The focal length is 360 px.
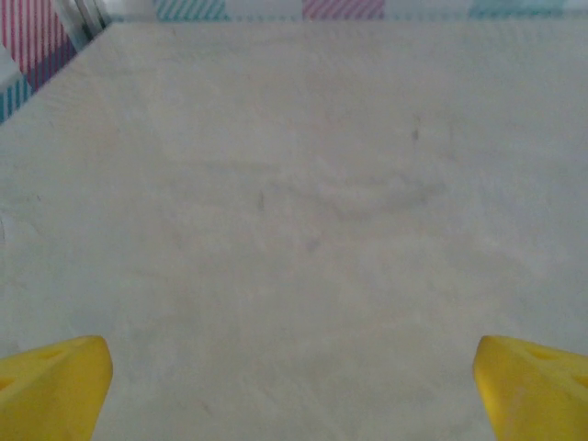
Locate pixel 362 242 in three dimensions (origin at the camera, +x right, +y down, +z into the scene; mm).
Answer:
(37, 10, 184)

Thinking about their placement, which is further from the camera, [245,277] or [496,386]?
[245,277]

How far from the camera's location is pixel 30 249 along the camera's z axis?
19.5 centimetres

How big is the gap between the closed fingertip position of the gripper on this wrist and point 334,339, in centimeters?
6.4

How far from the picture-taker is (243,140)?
24.4 centimetres

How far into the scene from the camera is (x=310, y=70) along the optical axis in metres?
0.300

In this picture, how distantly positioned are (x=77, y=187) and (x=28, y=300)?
79 millimetres

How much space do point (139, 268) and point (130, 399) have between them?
0.207 ft

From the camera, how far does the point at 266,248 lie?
0.607 feet

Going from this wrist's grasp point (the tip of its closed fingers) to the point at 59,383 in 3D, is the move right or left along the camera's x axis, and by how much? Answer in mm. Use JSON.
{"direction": "left", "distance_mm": 49}

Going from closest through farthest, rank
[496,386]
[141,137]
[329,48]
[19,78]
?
[496,386] → [141,137] → [329,48] → [19,78]

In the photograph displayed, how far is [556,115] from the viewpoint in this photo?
240mm

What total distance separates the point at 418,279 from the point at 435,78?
18.6cm

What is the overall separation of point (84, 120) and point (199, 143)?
10.3 centimetres

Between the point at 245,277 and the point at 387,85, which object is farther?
the point at 387,85

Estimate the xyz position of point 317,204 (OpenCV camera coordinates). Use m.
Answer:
(0.016, -0.010, 0.202)

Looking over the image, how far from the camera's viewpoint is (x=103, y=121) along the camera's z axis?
272 millimetres

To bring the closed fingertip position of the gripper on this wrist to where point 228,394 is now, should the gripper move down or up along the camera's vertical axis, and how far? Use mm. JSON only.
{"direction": "down", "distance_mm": 33}

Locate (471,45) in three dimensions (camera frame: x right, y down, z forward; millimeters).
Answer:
(160, -154, 312)

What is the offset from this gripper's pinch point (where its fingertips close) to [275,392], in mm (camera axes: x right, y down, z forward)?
(-6, 31, 47)

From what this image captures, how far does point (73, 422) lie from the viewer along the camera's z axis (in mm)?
79

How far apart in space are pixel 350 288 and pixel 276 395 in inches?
2.24

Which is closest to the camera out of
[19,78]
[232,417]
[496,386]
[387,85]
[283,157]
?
[496,386]

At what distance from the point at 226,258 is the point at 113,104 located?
0.618 feet

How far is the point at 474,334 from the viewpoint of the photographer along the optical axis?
0.149 metres

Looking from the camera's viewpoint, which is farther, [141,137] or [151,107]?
[151,107]

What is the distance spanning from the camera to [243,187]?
8.45 inches
